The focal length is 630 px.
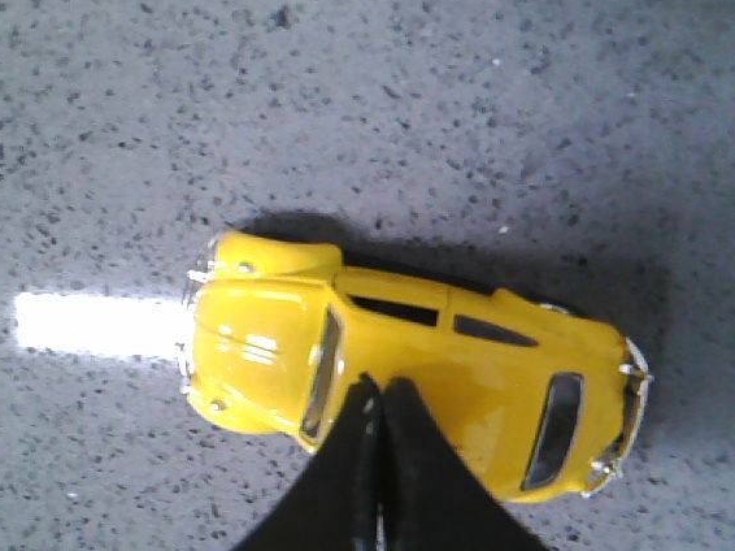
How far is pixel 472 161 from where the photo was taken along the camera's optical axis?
0.159 metres

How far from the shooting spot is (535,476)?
13.3 cm

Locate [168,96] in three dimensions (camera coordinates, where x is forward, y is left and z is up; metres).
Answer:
(0.166, 0.052, 0.046)

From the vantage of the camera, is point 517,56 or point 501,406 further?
point 517,56

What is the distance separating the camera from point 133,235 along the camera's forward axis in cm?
17.3

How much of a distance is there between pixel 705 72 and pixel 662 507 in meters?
0.110

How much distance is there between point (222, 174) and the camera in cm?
16.7

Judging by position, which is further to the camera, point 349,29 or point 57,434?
point 57,434

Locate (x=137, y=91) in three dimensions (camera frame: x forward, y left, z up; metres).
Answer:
(0.167, 0.060, 0.048)

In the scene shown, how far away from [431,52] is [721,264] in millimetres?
89

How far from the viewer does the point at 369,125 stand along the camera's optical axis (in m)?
0.161

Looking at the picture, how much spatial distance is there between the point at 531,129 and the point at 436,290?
0.052m

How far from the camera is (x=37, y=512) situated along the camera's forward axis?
0.187 m

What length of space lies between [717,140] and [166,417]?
159 mm

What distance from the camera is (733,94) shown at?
15.0cm

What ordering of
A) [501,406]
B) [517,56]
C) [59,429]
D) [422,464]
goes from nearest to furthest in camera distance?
1. [422,464]
2. [501,406]
3. [517,56]
4. [59,429]

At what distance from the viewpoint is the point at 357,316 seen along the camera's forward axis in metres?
0.130

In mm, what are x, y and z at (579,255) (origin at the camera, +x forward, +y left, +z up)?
(160, -54, 5)

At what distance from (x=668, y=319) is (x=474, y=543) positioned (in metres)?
0.112

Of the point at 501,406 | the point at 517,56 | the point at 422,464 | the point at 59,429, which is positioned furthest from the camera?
the point at 59,429

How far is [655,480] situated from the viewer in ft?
0.542

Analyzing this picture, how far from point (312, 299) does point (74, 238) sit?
79mm

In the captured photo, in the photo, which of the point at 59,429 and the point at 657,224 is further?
the point at 59,429
